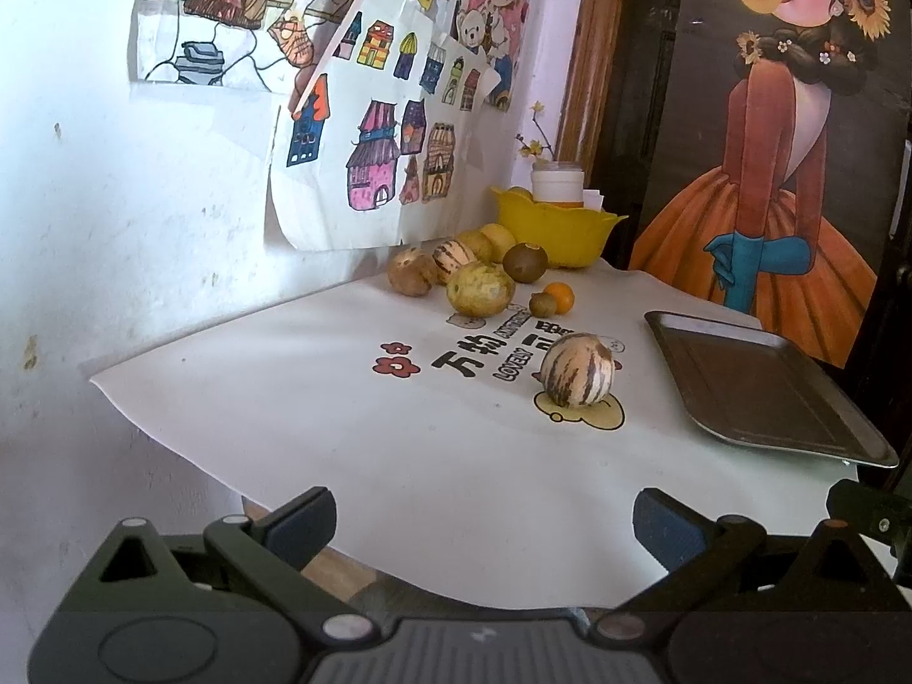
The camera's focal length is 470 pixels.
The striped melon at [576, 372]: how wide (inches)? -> I'd say 1.9 in.
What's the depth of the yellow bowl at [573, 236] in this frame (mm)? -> It's roughly 653 mm from the lens.
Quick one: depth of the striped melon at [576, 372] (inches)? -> 11.2 in from the camera.
